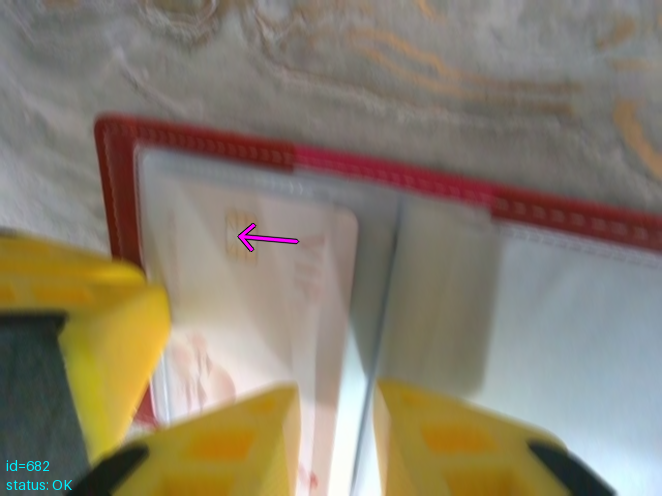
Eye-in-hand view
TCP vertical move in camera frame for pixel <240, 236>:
Up.
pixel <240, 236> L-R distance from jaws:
2.3 cm left.
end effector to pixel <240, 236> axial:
1.8 cm.
